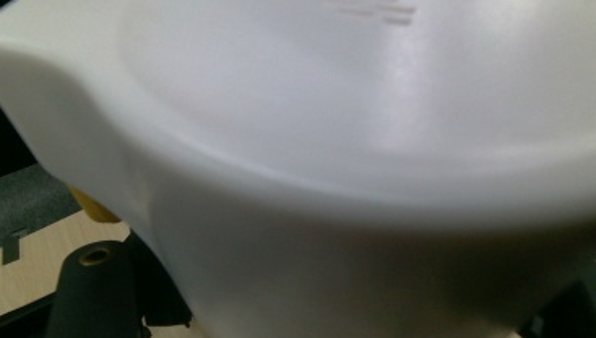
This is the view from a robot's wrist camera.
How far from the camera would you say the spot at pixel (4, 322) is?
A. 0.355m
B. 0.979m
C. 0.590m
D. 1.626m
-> A
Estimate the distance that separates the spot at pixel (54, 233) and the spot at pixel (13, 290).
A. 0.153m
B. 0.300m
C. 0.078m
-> C
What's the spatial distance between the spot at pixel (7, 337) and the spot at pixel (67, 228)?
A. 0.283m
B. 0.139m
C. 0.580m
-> B
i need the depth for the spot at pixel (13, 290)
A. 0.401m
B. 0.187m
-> A
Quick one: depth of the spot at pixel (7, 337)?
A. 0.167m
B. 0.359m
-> B
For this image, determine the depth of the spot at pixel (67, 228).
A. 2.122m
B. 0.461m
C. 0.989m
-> B
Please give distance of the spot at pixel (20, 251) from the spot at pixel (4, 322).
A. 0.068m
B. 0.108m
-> B
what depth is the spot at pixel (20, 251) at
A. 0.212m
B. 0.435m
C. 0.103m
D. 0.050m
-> B
